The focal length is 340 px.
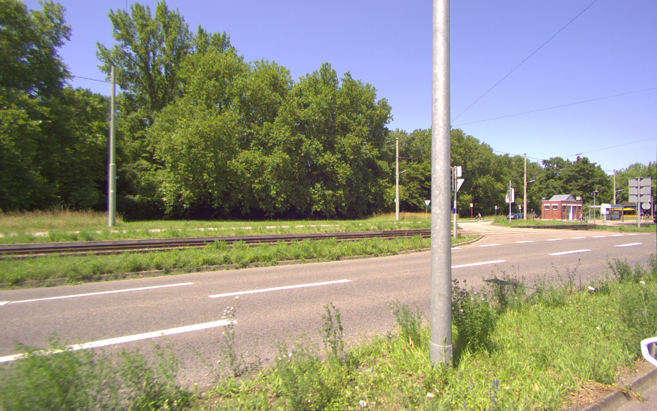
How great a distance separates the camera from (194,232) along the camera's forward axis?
17410 mm

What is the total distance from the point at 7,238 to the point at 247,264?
36.9 feet

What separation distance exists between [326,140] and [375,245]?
35.0 metres

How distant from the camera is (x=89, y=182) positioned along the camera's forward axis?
106ft

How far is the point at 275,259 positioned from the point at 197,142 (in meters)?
27.6

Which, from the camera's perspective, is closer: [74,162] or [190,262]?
[190,262]

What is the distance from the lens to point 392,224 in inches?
994

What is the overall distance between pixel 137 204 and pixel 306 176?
69.4ft

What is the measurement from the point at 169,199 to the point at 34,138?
12.9 m

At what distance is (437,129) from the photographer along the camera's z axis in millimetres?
2833

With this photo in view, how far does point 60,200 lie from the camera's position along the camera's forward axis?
35822mm

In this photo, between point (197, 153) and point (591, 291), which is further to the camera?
point (197, 153)

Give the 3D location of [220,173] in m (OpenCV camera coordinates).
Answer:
(-11.79, -3.52, 35.97)

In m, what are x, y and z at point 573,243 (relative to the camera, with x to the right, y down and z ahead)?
(10.92, 1.54, 15.17)

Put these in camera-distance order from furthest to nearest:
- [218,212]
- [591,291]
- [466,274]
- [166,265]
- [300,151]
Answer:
1. [218,212]
2. [300,151]
3. [166,265]
4. [466,274]
5. [591,291]

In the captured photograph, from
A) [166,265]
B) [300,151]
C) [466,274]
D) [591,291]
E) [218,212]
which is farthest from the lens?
[218,212]

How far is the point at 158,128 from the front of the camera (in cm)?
4175

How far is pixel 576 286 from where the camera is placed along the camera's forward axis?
6.04 meters

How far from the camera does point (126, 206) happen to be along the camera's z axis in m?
40.2

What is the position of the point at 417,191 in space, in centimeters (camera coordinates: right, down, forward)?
(1839, -345, 7186)

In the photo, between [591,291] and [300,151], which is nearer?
[591,291]

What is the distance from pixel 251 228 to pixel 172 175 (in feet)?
80.7

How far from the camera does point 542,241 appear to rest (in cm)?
1620
